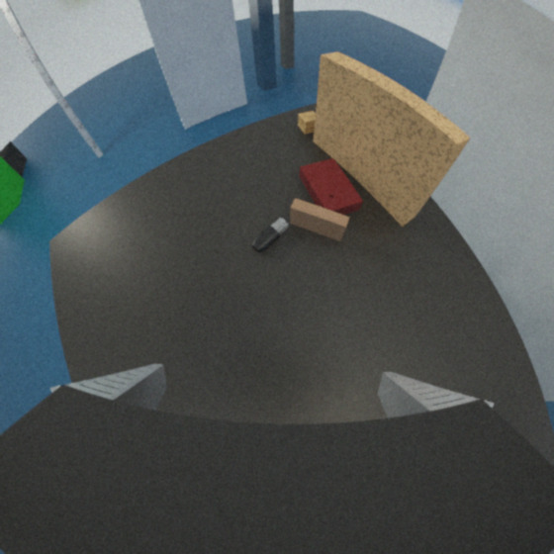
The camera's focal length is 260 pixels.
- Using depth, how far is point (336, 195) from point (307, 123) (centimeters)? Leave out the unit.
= 12.9
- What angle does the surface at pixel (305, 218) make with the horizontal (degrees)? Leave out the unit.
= 89
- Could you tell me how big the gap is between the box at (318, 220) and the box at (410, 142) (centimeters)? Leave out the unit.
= 6.5
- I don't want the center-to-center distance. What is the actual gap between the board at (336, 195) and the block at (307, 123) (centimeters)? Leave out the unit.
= 7.3
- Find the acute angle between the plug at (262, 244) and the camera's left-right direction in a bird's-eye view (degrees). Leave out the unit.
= 46
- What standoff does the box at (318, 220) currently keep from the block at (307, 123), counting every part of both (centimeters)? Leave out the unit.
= 14.2
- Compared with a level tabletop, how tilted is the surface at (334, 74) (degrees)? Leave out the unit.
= 90
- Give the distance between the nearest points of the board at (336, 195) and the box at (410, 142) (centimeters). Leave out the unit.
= 1.2
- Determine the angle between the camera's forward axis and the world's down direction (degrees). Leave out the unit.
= 19
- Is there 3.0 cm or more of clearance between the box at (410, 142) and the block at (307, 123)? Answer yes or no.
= No
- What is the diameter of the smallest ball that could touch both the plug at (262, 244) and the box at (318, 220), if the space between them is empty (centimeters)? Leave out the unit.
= 0.5
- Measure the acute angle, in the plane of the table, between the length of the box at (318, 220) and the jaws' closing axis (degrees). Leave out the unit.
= 21
